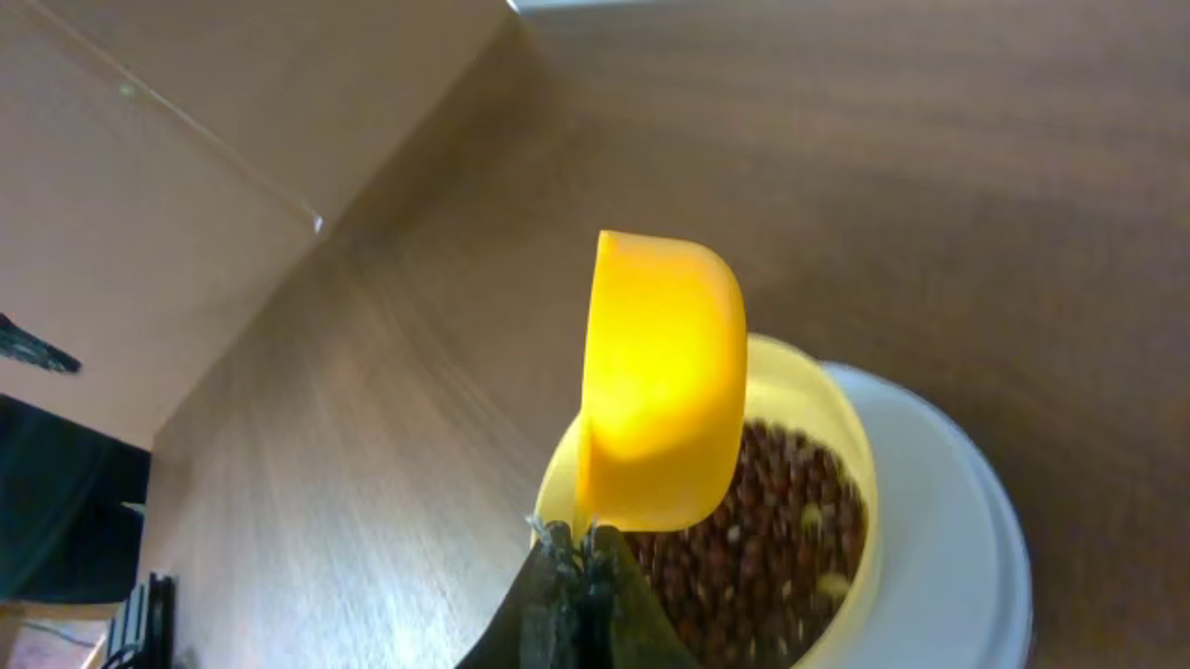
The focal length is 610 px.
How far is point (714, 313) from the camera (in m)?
0.113
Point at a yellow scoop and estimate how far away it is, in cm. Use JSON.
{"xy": [666, 333], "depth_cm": 10.9}
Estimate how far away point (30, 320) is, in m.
0.733
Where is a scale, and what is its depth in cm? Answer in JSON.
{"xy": [952, 610], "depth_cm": 17.1}
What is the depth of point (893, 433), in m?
0.203
